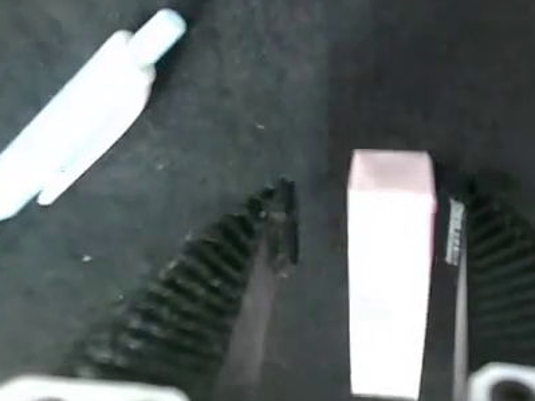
How wide must the gripper open to fit around the pale pink eraser?
The span of the pale pink eraser from edge to edge is 1.6 centimetres.
